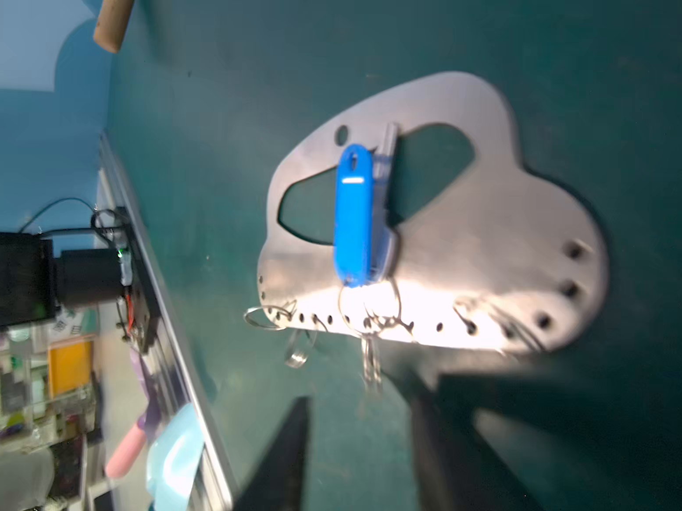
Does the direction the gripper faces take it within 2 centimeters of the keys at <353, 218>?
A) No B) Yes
A) No
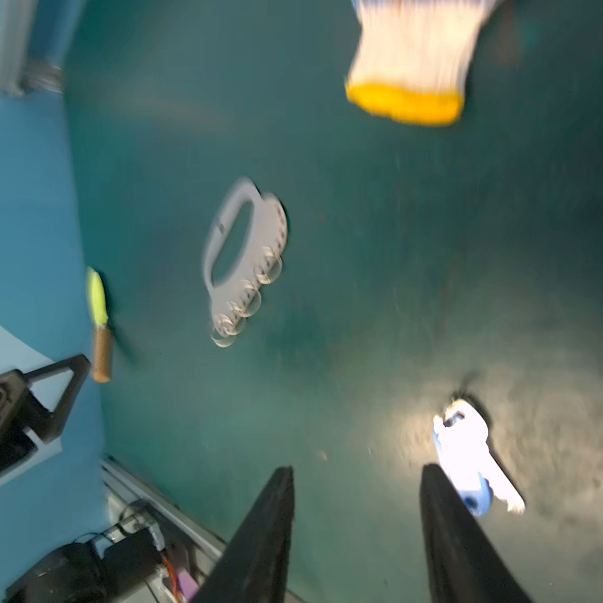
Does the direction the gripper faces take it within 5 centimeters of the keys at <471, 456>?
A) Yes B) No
B) No
